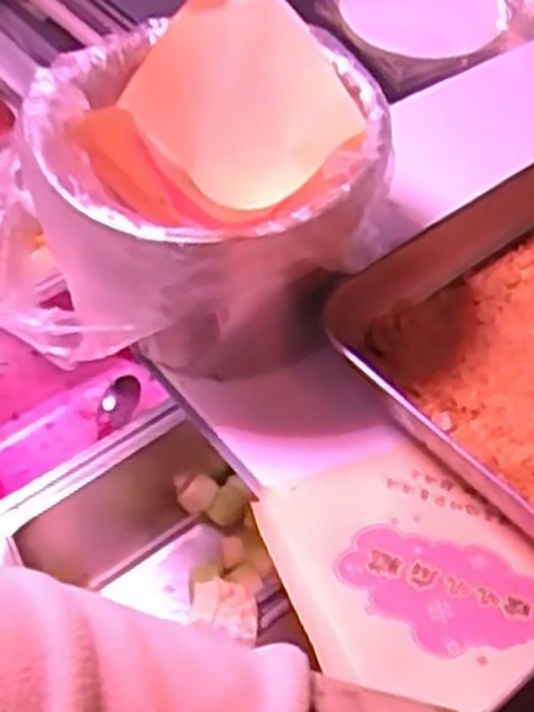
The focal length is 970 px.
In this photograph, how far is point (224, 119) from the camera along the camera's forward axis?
0.521 meters

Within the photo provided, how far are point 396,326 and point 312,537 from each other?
5.00 inches

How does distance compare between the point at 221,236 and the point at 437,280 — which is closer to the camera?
the point at 221,236

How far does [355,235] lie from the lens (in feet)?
1.556

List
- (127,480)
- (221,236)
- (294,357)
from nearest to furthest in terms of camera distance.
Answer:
(221,236), (294,357), (127,480)

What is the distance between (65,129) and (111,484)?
13.62 inches

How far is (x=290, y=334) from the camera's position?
500mm

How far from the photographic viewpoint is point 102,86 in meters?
0.511

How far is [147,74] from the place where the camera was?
51.1cm

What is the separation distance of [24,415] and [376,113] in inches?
17.73

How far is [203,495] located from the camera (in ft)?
2.378

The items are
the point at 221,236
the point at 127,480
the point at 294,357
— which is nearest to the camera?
the point at 221,236

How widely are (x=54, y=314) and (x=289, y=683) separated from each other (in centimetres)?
27.5

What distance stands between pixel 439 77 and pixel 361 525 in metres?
0.368

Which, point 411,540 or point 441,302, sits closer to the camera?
point 411,540

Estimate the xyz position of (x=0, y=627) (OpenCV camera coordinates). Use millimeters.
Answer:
(-61, 63, 223)

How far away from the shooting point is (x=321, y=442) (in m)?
0.476

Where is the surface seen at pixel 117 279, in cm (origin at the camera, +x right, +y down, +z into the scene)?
(-6.6, -3.3, 45.1)

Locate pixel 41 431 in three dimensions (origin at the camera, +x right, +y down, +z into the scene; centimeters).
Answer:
(-17.7, 6.2, 78.7)

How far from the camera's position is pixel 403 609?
41.3cm

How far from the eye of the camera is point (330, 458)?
46.7 centimetres

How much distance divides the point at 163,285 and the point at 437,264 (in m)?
0.157
